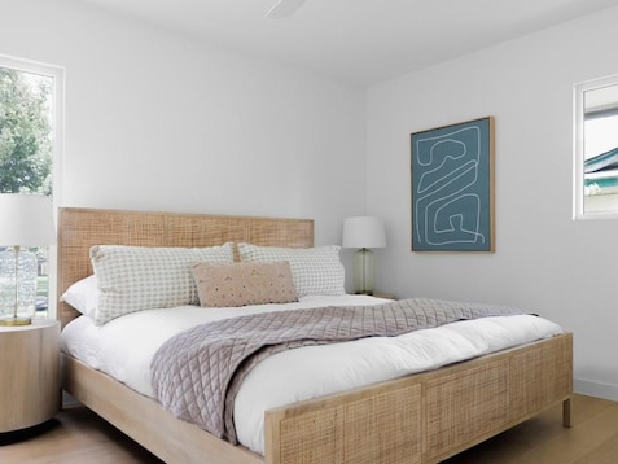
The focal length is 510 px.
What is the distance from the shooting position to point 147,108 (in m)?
3.46

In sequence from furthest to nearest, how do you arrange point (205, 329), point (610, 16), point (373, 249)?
point (373, 249) > point (610, 16) > point (205, 329)

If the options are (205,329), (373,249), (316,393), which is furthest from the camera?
(373,249)

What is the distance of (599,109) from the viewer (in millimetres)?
3379

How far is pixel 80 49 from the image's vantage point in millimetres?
3204

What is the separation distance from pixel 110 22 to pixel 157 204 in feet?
3.89

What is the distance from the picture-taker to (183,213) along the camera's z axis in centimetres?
359

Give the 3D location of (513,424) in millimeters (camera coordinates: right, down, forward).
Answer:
(926, 871, 2298)

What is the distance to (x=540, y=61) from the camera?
11.7 feet

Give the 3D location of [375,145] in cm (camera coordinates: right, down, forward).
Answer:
(61, -80, 477)

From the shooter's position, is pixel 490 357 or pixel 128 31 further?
pixel 128 31

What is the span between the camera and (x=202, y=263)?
298 centimetres

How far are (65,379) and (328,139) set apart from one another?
281 centimetres

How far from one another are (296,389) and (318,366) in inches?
5.3

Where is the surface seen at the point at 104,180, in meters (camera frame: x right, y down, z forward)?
(-1.29, -0.32, 3.26)

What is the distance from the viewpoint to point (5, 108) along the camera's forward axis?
119 inches

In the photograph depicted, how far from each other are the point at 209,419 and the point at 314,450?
1.19 ft

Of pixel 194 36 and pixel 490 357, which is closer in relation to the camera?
pixel 490 357

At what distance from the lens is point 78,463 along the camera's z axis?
2221mm

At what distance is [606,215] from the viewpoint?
3.27 metres

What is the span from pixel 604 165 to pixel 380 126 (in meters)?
1.94

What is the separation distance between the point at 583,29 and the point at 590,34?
0.06 m
